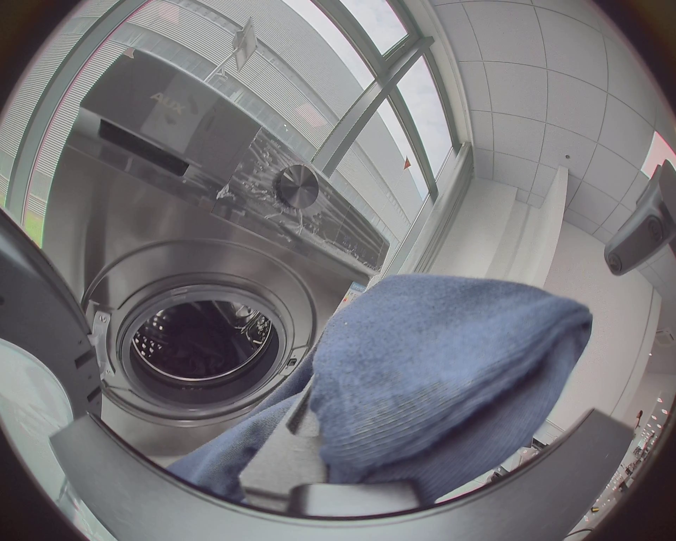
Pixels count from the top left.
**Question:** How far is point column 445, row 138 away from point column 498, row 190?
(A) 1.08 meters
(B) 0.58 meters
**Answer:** A

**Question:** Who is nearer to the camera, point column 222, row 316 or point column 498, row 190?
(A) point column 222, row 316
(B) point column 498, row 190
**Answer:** A

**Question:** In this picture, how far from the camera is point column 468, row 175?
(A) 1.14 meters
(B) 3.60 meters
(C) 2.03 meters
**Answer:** C

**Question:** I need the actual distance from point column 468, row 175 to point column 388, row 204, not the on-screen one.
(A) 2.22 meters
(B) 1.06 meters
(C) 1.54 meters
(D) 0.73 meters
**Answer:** C

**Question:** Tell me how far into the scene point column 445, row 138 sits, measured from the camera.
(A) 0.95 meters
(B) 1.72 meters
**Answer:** B

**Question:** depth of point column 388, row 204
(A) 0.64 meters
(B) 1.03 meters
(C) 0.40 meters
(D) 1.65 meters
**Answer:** D

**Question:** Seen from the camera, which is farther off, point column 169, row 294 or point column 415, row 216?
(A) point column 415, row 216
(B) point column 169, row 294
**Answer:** A

